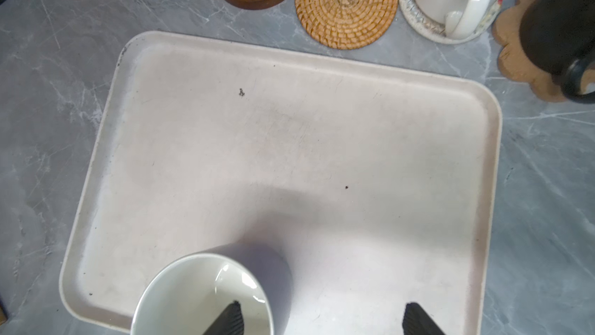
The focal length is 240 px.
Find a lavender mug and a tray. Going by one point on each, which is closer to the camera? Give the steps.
Lavender mug: pixel (187, 297), depth ≈ 17.3 cm
Tray: pixel (326, 139), depth ≈ 23.6 cm
Compare the depths: 17.3 < 23.6
Closer to the camera: lavender mug
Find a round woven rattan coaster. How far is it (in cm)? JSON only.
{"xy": [346, 9], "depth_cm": 24.8}
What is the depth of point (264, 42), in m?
0.254
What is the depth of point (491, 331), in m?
0.212
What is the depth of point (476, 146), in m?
0.227
